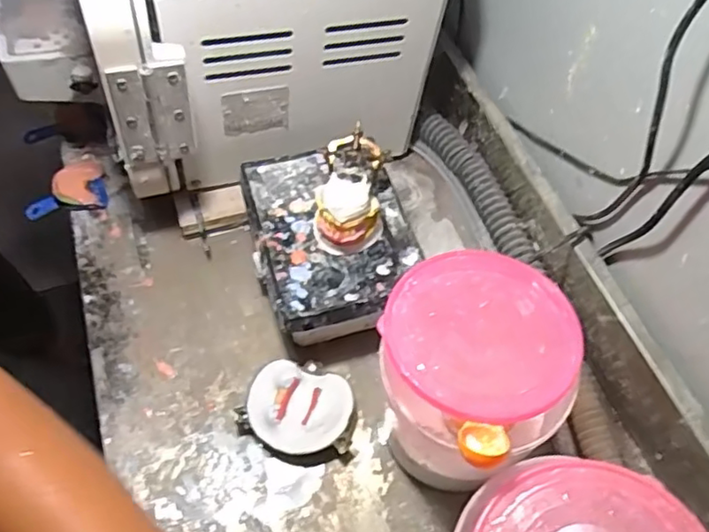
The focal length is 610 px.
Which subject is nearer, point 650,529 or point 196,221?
point 650,529

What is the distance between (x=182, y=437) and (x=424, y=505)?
0.245 meters

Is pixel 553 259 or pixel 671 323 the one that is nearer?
pixel 671 323

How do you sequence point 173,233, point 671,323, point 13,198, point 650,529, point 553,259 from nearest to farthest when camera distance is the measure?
point 650,529 < point 671,323 < point 553,259 < point 173,233 < point 13,198

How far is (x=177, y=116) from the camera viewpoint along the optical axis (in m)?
0.564

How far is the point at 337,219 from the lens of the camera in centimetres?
59.2

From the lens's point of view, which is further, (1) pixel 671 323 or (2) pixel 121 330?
(2) pixel 121 330

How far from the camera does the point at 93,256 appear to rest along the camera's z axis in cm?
70.4

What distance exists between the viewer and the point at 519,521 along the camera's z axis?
1.412 feet

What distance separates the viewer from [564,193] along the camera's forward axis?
661 millimetres

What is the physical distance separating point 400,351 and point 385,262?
0.492ft

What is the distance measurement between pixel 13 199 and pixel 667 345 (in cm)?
165.7

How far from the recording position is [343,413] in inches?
23.53

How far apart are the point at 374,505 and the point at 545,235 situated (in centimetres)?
33.7

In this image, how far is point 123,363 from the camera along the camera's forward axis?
25.14 inches

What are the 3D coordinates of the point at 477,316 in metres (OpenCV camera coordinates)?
(0.102, 0.042, 0.505)

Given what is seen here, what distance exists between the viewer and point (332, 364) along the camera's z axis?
0.652 m

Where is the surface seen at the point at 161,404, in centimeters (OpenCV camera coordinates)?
(-19.5, 14.0, 62.1)

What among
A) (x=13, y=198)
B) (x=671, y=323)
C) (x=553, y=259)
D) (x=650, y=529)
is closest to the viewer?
(x=650, y=529)

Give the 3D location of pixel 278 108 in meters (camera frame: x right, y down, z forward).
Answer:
(-0.082, -0.169, 0.656)

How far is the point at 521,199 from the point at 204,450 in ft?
1.431

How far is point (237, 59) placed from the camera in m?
0.593

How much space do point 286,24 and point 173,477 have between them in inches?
17.37
